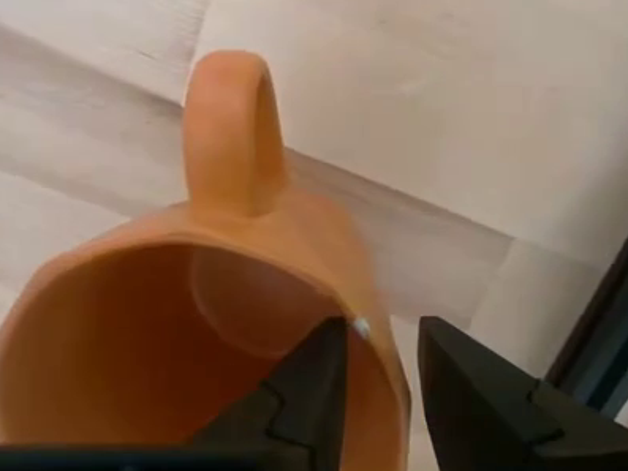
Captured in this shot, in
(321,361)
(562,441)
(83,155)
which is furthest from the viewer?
(83,155)

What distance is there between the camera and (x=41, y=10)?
0.18 metres

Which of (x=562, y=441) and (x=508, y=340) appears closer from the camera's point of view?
(x=562, y=441)

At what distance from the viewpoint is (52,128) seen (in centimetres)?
18.8

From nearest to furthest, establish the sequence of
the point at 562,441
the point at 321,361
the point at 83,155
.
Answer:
the point at 562,441, the point at 321,361, the point at 83,155

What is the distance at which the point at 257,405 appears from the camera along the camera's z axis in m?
0.07

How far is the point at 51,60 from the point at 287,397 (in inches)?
6.42

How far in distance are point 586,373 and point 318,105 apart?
0.13 meters

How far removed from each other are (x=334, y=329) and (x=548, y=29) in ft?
0.42

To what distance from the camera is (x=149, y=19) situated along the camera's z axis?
0.17 m

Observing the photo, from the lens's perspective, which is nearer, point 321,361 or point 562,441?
point 562,441

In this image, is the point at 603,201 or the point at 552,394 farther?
the point at 603,201

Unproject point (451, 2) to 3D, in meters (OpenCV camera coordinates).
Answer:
(0.044, -0.074, 0.163)

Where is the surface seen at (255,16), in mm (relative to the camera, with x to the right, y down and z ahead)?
(-19, -71, 170)

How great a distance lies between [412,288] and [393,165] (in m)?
0.05

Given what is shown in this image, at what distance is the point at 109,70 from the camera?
180 millimetres

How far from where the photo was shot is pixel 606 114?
16.7 centimetres

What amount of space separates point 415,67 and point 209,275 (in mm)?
100

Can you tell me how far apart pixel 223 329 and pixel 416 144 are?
95 millimetres

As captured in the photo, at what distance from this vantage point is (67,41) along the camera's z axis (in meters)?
0.18

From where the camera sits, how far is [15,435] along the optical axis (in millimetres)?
110

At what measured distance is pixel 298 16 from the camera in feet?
0.55

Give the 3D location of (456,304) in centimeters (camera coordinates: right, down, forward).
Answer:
(5.4, 2.6, 19.2)
